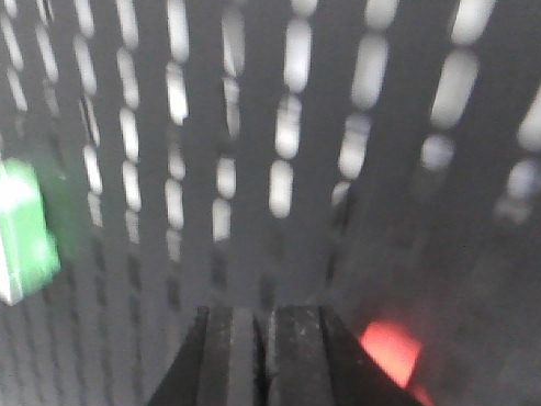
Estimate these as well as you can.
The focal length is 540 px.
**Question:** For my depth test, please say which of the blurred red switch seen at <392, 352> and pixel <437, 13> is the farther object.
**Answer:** That's the blurred red switch seen at <392, 352>.

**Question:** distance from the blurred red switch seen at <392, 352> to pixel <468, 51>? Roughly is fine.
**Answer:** Estimated: 78 mm.

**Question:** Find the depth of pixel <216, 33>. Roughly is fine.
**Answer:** Maybe 131 mm.

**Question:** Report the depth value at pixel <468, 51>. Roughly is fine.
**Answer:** Looks like 107 mm.

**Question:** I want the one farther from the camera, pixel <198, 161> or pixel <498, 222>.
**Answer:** Pixel <198, 161> sits farther back.

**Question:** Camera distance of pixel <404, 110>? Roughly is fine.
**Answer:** It's roughly 117 mm from the lens.

